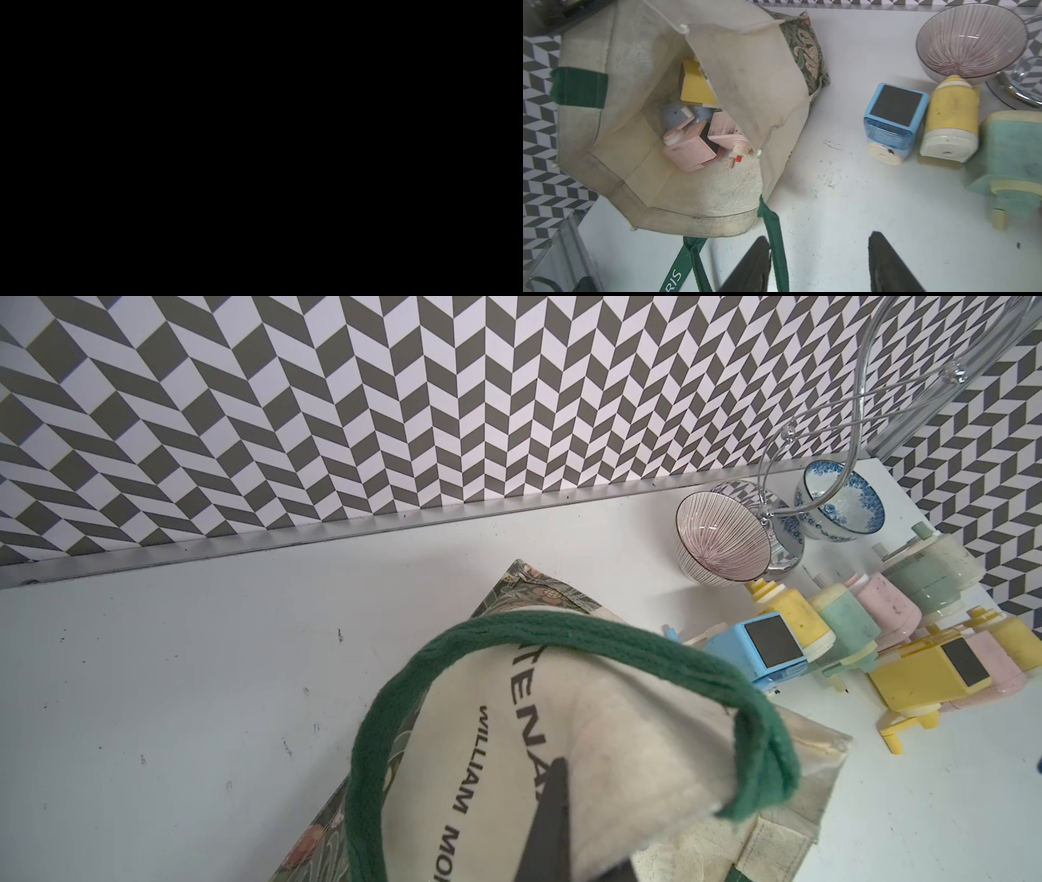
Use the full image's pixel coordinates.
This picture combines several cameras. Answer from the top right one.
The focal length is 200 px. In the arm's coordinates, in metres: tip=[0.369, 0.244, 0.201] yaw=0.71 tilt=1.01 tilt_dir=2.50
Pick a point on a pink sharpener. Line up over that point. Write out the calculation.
Pink sharpener: at (691, 146)
Going straight down, the gripper lands at: (848, 246)
Error right in the image ≈ -0.251 m
Error up in the image ≈ 0.143 m
Image right, in the arm's axes = (cos(yaw), sin(yaw)) = (cos(0.71), sin(0.71)) = (0.758, 0.652)
Image up, in the arm's axes = (-sin(yaw), cos(yaw)) = (-0.652, 0.758)
Move = error right * image right + error up * image up = -0.251 * (0.758, 0.652) + 0.143 * (-0.652, 0.758) = (-0.283, -0.055) m
Target = tip + move = (0.369, 0.244) + (-0.283, -0.055) = (0.086, 0.189) m
Length of the move = sqrt((-0.283)^2 + (-0.055)^2) = 0.288 m
Lined up before moving (within 0.02 m)? 0.288 >= 0.02, so no
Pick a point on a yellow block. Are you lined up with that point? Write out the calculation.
Yellow block: at (696, 88)
Going straight down, the gripper lands at: (848, 246)
Error right in the image ≈ -0.222 m
Error up in the image ≈ 0.221 m
Image right, in the arm's axes = (cos(yaw), sin(yaw)) = (cos(0.71), sin(0.71)) = (0.758, 0.652)
Image up, in the arm's axes = (-sin(yaw), cos(yaw)) = (-0.652, 0.758)
Move = error right * image right + error up * image up = -0.222 * (0.758, 0.652) + 0.221 * (-0.652, 0.758) = (-0.312, 0.023) m
Target = tip + move = (0.369, 0.244) + (-0.312, 0.023) = (0.057, 0.267) m
Length of the move = sqrt((-0.312)^2 + 0.023^2) = 0.313 m
Lined up (within 0.02 m)? 0.313 >= 0.02, so no
